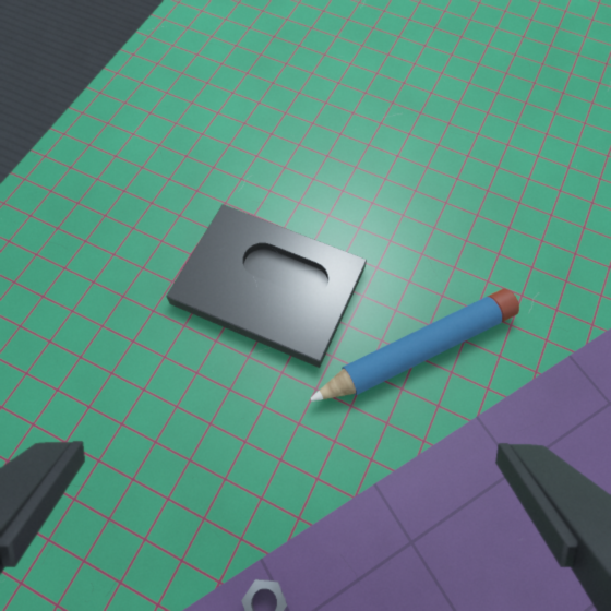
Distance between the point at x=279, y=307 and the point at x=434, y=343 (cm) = 7.8
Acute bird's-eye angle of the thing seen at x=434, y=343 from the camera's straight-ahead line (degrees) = 63
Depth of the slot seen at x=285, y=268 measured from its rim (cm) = 0.7
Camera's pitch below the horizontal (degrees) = 66
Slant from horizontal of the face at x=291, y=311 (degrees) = 0
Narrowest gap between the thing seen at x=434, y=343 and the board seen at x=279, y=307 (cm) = 0.9
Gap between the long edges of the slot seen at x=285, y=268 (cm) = 2.1
